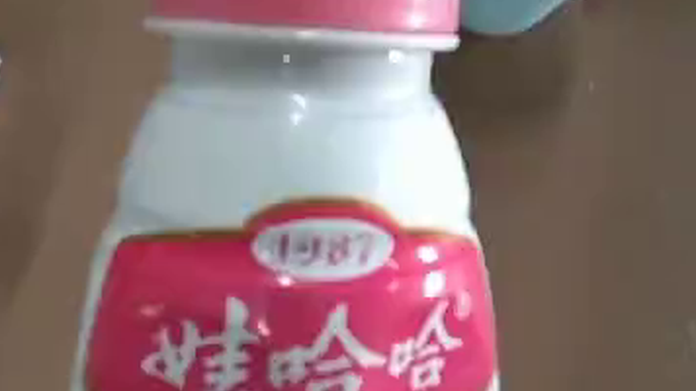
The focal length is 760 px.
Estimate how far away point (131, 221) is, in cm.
8.6
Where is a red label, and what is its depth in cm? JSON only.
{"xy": [296, 333], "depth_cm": 7.7}
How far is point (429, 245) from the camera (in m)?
0.08
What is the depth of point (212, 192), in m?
0.08
